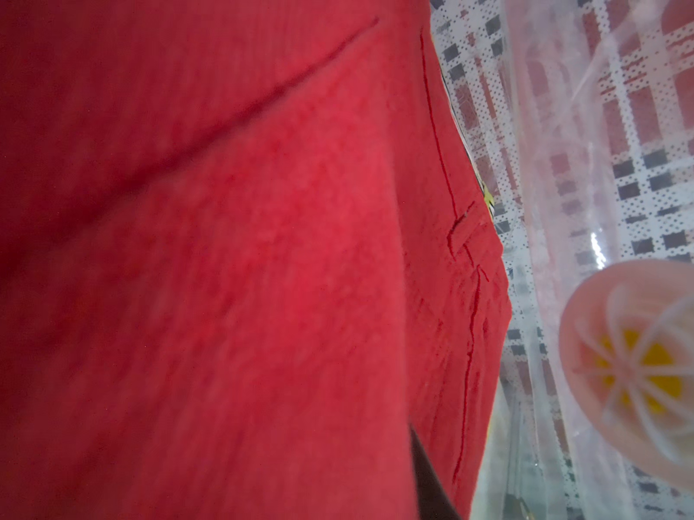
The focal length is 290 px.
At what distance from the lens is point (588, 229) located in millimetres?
429

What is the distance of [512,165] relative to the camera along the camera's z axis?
0.465 m

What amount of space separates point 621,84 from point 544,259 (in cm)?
24.3

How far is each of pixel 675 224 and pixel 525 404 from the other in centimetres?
36.8

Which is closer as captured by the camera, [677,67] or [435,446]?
[435,446]

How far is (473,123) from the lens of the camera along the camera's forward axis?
0.479 meters

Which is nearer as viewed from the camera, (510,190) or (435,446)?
(435,446)

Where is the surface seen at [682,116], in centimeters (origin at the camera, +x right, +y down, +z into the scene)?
(42.3, -17.0, 34.9)

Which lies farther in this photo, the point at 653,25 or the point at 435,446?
the point at 653,25

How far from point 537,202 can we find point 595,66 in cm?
18.0

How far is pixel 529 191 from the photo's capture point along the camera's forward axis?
46.1 centimetres

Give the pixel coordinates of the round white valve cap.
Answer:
(667, 378)

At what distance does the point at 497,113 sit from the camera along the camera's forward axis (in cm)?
45.8

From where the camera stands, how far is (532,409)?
54.9 centimetres

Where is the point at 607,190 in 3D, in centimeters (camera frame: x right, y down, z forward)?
(37.7, -9.5, 40.7)

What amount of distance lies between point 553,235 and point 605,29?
263mm

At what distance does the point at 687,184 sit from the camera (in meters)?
0.362

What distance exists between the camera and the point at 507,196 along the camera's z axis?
0.480 meters
